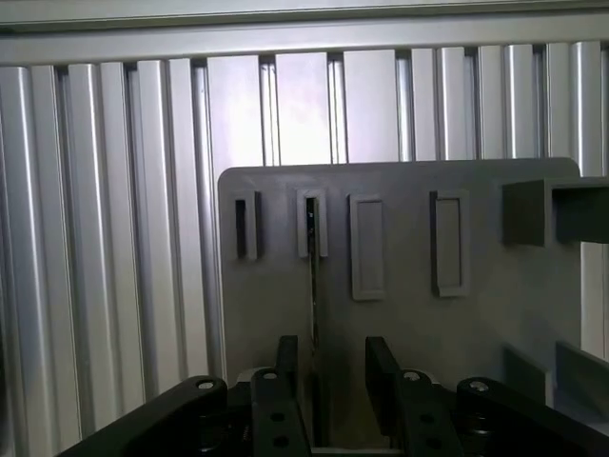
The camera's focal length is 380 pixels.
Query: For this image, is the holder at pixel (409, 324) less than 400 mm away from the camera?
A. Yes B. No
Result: A
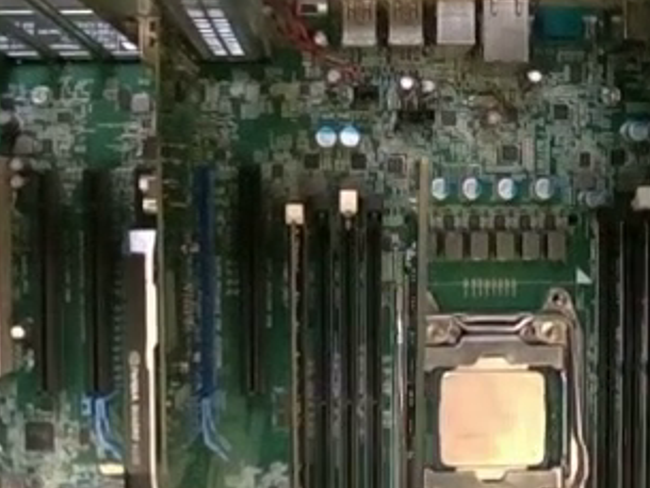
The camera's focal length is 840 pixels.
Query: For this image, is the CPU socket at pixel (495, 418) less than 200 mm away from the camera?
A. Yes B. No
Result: B
